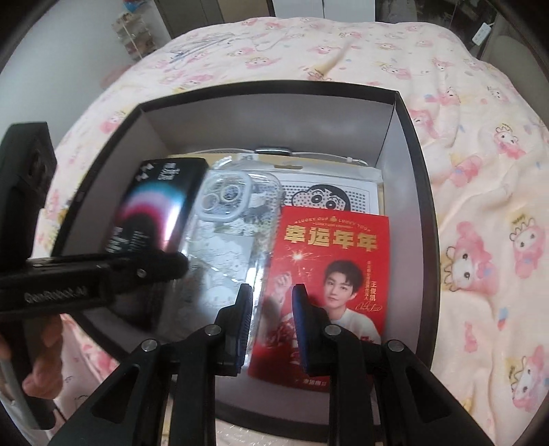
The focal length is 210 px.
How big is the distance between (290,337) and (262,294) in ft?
0.12

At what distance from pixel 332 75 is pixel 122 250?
1.425 feet

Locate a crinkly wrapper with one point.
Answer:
[240, 435]

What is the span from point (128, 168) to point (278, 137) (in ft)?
0.62

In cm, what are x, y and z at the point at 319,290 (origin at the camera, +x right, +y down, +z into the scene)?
(3.3, 3.8, 13.8)

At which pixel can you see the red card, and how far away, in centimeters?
[329, 270], 14.3 centimeters

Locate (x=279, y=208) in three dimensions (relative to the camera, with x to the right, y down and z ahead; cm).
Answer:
(0.6, -2.0, 16.9)

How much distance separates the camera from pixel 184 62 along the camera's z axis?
1.599 feet

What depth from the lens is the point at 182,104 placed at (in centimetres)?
18.8

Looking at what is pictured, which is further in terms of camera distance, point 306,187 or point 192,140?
point 192,140

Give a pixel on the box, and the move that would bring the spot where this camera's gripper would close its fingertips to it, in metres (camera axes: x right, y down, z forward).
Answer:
(274, 85), offset (0.002, -0.169, 0.028)

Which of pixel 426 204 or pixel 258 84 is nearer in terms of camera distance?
pixel 426 204

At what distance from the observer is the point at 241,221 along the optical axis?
0.546 ft

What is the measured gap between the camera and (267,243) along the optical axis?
15.6cm

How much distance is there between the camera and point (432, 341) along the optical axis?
66 millimetres

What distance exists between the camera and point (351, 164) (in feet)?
0.71

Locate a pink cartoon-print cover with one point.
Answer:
[480, 206]

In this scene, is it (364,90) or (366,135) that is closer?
(364,90)

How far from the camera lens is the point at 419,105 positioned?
9.63 inches

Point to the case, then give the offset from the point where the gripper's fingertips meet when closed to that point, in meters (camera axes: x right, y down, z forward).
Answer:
(230, 239), offset (-0.033, -0.032, 0.032)

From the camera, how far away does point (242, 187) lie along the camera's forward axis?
181 mm
